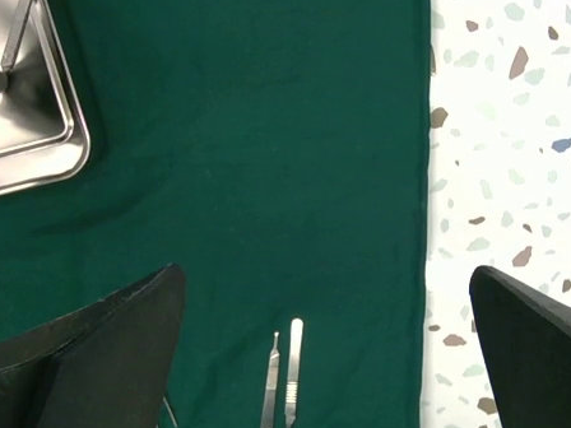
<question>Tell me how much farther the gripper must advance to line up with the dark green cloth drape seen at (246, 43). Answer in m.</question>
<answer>0.293</answer>
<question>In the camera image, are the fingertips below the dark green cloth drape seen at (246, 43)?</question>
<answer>yes</answer>
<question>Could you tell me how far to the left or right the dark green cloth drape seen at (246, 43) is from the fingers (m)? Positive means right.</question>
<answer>-0.069</answer>
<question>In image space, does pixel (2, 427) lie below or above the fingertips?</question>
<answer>below</answer>
